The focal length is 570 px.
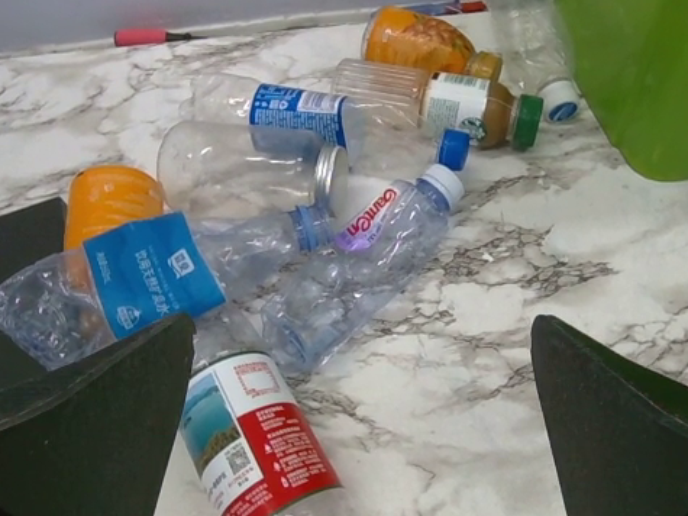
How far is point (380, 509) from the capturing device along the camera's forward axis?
12.69 inches

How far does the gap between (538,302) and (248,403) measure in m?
0.206

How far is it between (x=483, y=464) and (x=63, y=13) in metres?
0.609

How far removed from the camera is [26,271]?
1.088ft

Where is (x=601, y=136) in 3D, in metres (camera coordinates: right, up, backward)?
(0.217, 0.102, -0.461)

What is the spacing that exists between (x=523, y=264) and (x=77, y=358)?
294 millimetres

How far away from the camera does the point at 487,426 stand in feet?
1.117

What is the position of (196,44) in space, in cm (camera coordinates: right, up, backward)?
(-15.2, 22.2, -59.8)

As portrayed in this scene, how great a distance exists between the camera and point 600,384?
0.099 meters

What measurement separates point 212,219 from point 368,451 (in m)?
0.185

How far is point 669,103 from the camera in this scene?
373 millimetres

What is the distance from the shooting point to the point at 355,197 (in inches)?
17.86

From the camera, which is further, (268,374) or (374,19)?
(374,19)

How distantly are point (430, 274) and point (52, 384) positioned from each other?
326 millimetres

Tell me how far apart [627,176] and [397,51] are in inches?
8.47

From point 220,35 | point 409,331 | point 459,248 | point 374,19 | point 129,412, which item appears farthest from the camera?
point 220,35

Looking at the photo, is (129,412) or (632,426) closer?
(632,426)

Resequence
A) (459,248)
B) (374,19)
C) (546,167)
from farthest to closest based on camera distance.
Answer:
(374,19)
(546,167)
(459,248)

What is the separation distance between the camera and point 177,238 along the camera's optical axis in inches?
13.82

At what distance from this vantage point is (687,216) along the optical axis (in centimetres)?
40.6

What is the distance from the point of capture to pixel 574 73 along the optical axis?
1.628 feet

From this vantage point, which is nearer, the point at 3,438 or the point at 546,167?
the point at 3,438

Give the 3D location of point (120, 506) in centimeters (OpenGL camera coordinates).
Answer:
(-4.3, -4.8, -11.2)
